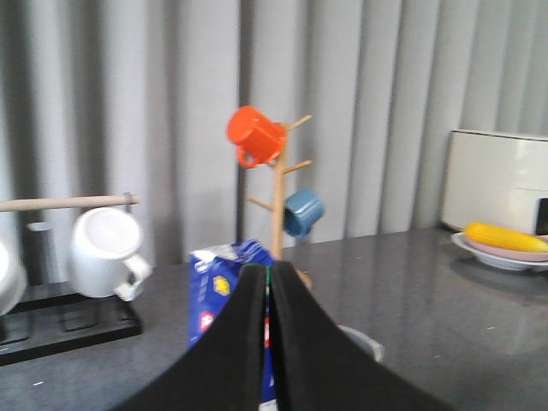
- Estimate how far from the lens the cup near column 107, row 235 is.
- 19.2 inches
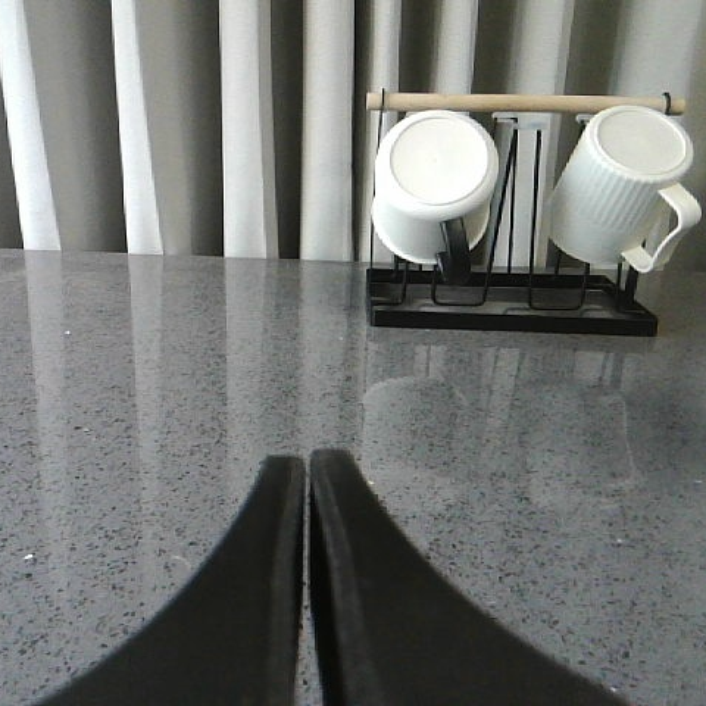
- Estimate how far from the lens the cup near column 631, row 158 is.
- 19.7 inches
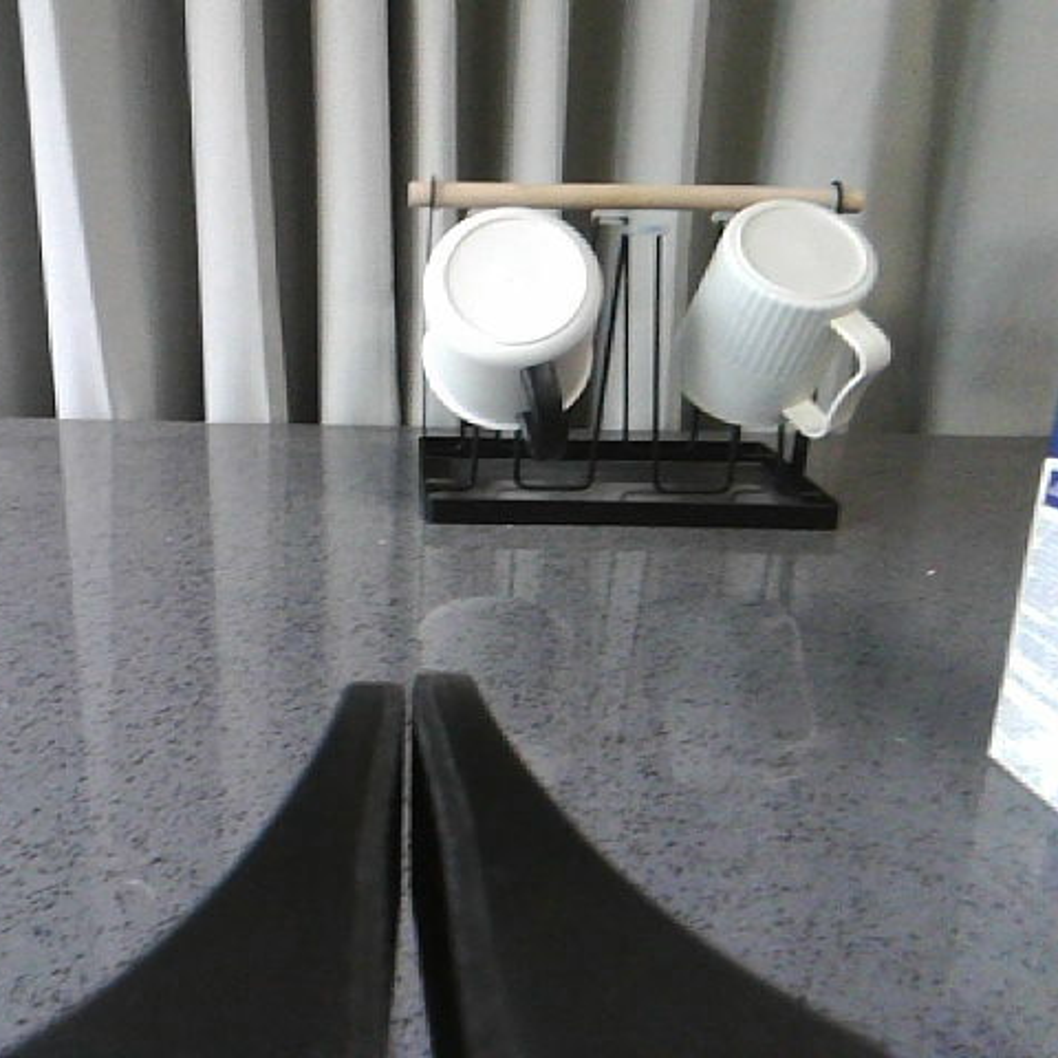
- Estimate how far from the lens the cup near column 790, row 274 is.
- 20.4 inches
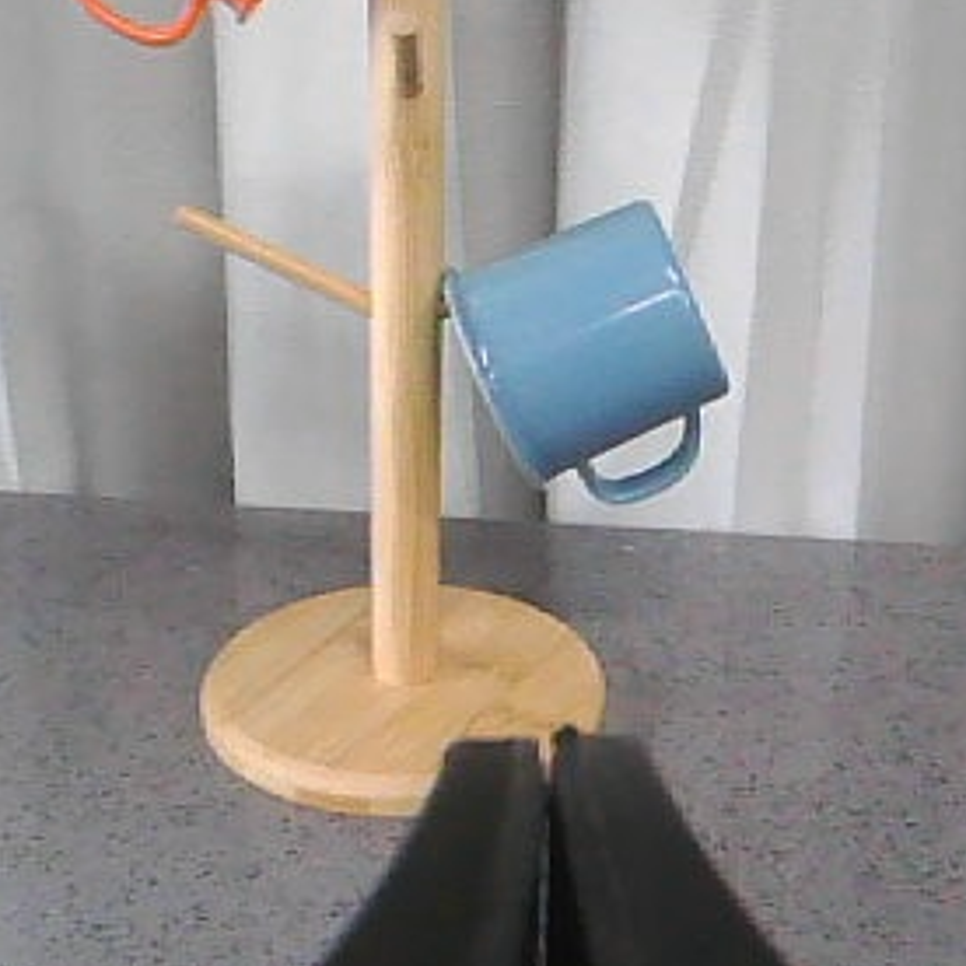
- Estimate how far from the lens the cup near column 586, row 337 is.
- 19.5 inches
